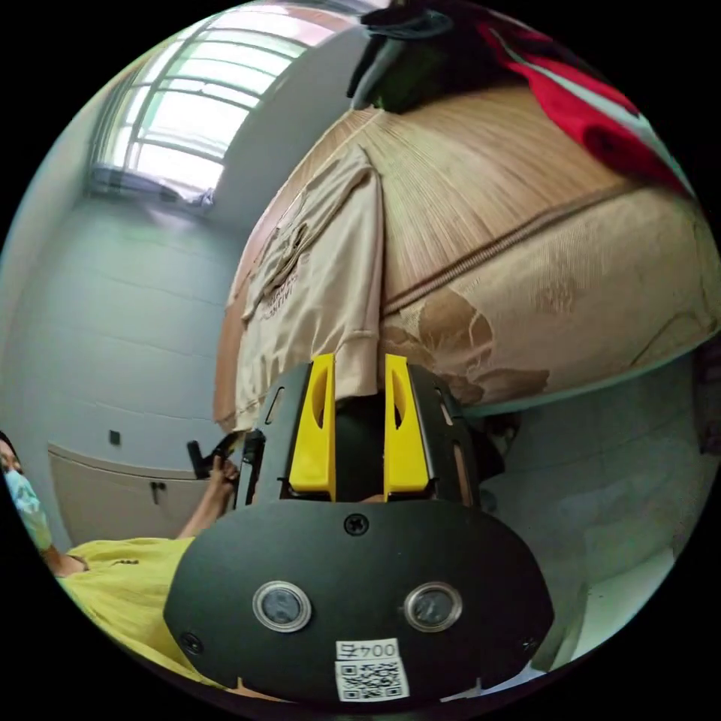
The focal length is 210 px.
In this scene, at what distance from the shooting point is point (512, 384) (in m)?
0.191

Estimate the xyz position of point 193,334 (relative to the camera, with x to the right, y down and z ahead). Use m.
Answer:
(-1.746, -0.345, 1.753)

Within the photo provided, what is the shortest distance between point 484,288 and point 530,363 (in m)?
0.085

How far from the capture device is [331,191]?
459mm

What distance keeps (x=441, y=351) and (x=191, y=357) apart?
7.737 feet

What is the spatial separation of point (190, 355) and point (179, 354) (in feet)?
0.379

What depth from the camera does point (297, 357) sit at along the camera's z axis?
324 millimetres

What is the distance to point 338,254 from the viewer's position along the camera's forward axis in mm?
294

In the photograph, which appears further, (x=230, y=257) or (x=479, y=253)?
(x=230, y=257)

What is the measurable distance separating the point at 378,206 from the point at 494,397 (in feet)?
1.084

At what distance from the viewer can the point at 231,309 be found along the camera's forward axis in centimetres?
127.2

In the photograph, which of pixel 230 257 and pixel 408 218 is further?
pixel 230 257

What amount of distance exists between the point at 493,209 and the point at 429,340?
0.520 ft

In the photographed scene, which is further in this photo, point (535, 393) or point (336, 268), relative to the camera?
point (336, 268)

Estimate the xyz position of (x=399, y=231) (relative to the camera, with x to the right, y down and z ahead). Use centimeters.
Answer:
(5.1, -18.9, 25.5)

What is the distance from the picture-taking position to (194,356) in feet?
5.692

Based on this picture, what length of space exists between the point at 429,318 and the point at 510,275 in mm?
88

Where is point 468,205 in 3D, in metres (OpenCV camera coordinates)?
(0.119, -0.181, 0.176)

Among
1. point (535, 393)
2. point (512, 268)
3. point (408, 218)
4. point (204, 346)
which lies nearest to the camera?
point (512, 268)

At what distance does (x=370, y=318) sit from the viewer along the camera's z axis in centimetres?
24.4

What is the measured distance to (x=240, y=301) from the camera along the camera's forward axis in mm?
1071

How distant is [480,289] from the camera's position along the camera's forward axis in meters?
0.166

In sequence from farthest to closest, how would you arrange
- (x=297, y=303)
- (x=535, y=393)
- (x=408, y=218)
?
(x=297, y=303)
(x=408, y=218)
(x=535, y=393)
